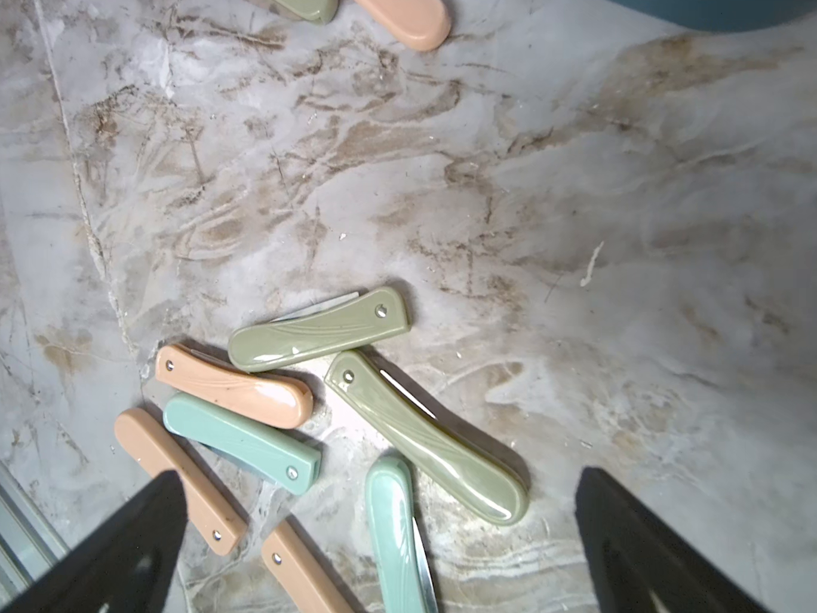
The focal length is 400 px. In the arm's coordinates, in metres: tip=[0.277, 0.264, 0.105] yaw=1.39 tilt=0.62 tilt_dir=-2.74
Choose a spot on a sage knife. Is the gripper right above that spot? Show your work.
Sage knife: at (426, 439)
Where the gripper would land: (458, 395)
Error right in the image ≈ -0.012 m
Error up in the image ≈ -0.016 m
Image right, in the arm's axes = (cos(yaw), sin(yaw)) = (cos(1.39), sin(1.39)) = (0.180, 0.984)
Image up, in the arm's axes = (-sin(yaw), cos(yaw)) = (-0.984, 0.180)
Move = error right × image right + error up × image up = -0.012 × (0.180, 0.984) + (-0.016) × (-0.984, 0.180) = (0.014, -0.015) m
New position = tip + move = (0.277, 0.264) + (0.014, -0.015) = (0.291, 0.249) m
Distance to move = √(0.014² + (-0.015)²) = 0.021 m
Lined up (within 0.02 m)? 0.021 ≥ 0.02, so no
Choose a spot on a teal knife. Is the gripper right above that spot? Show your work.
Teal knife: at (392, 526)
Where the gripper would land: (458, 395)
Error right in the image ≈ -0.028 m
Error up in the image ≈ -0.055 m
Image right, in the arm's axes = (cos(yaw), sin(yaw)) = (cos(1.39), sin(1.39)) = (0.180, 0.984)
Image up, in the arm's axes = (-sin(yaw), cos(yaw)) = (-0.984, 0.180)
Move = error right × image right + error up × image up = -0.028 × (0.180, 0.984) + (-0.055) × (-0.984, 0.180) = (0.049, -0.037) m
New position = tip + move = (0.277, 0.264) + (0.049, -0.037) = (0.326, 0.227) m
Distance to move = √(0.049² + (-0.037)²) = 0.061 m
Lined up (within 0.02 m)? 0.061 ≥ 0.02, so no
